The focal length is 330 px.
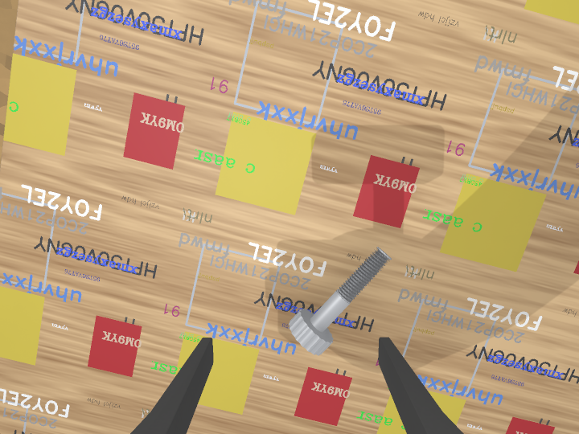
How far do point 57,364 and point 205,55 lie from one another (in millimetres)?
239

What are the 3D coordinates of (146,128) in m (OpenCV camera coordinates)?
(-0.091, -0.056, 0.211)

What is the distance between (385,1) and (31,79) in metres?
0.222

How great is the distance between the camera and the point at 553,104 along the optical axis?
20.5 cm

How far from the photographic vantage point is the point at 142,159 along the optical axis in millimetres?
214

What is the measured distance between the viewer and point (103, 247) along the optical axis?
0.737 ft

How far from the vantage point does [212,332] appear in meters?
0.234

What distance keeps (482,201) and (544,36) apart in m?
0.103

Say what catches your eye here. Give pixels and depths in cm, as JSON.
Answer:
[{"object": "bolt", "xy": [317, 324], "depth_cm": 21.1}]

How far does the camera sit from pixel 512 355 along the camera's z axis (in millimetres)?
234

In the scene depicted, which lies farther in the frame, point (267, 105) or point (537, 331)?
point (537, 331)

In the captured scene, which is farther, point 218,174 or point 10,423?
point 10,423

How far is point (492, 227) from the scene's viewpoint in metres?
0.219

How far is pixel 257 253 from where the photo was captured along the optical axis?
0.224 m

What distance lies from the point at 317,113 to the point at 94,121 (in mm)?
141

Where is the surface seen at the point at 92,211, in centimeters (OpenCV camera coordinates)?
(-13.1, -0.3, 22.1)

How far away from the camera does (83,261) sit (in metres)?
0.227
